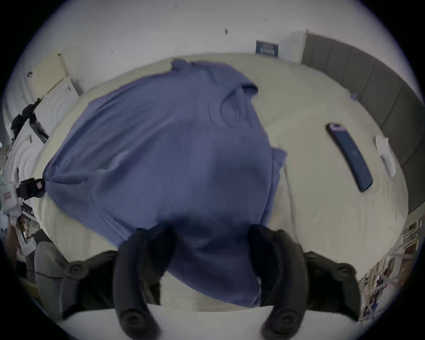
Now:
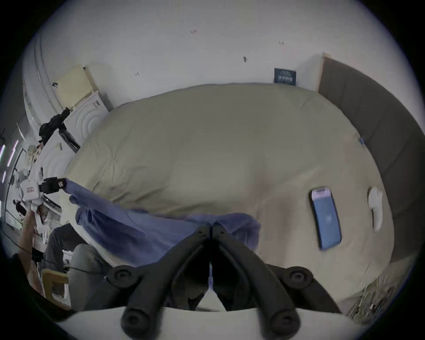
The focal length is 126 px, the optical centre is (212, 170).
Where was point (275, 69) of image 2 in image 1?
[257, 41]
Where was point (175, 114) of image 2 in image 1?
[150, 74]
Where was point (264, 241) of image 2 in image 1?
[300, 179]
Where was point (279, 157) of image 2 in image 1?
[280, 92]
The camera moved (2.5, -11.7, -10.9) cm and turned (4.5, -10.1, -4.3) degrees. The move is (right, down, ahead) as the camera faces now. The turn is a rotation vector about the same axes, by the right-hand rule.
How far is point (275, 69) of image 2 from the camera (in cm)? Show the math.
In image 1: (257, 41)
Lens distortion: too large to triangulate
Depth ≈ 66.5 cm
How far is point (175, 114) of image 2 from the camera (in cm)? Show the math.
In image 1: (150, 74)
Lens distortion: too large to triangulate
Depth ≈ 58.2 cm
